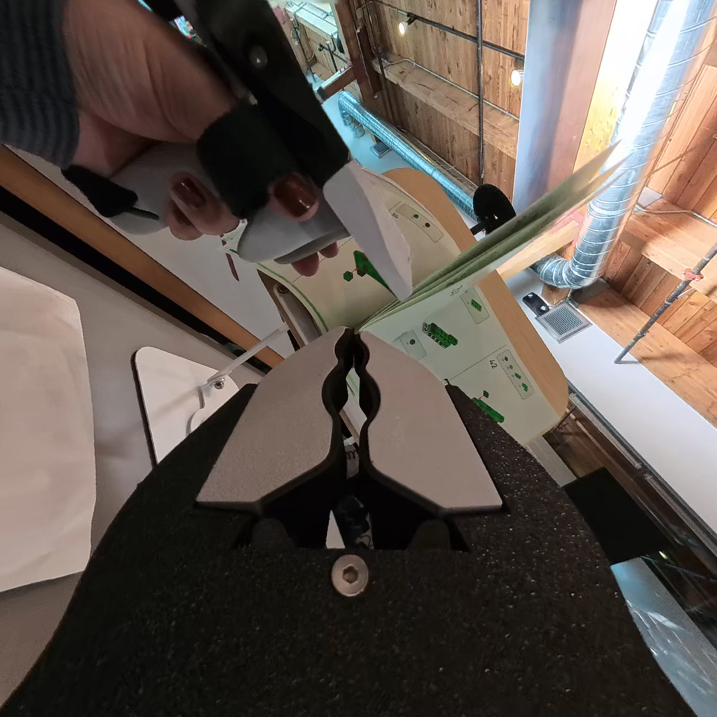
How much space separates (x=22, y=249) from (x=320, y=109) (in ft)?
1.059

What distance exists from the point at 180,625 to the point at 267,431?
0.131ft

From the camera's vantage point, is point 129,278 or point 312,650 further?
point 129,278

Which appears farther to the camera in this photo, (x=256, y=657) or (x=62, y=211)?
(x=62, y=211)

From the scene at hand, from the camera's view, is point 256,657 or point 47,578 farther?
point 47,578

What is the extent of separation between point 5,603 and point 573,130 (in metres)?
3.133

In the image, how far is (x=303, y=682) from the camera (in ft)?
0.130

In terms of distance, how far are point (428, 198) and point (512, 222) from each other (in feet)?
0.794

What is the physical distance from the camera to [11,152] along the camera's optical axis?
0.810 feet

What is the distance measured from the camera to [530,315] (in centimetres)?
385.6

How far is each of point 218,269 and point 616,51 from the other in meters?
2.612

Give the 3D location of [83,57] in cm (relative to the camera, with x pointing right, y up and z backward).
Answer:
(-8.9, 9.7, -10.0)

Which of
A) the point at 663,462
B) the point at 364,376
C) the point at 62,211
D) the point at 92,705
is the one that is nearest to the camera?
the point at 92,705

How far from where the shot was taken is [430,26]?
385.9cm

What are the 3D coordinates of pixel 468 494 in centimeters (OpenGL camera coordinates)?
(2.3, -2.8, -6.6)

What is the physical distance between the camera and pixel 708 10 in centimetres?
126.9

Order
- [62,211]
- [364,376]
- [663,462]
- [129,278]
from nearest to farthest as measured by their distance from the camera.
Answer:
[364,376]
[62,211]
[129,278]
[663,462]

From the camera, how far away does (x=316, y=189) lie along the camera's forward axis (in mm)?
115

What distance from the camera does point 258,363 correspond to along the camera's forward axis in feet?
1.938

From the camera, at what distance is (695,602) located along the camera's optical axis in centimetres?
267.8

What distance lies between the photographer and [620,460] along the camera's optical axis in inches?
128.03

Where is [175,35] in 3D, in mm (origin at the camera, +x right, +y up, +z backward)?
(-62, 110, -106)

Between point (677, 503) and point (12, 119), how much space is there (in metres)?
4.262
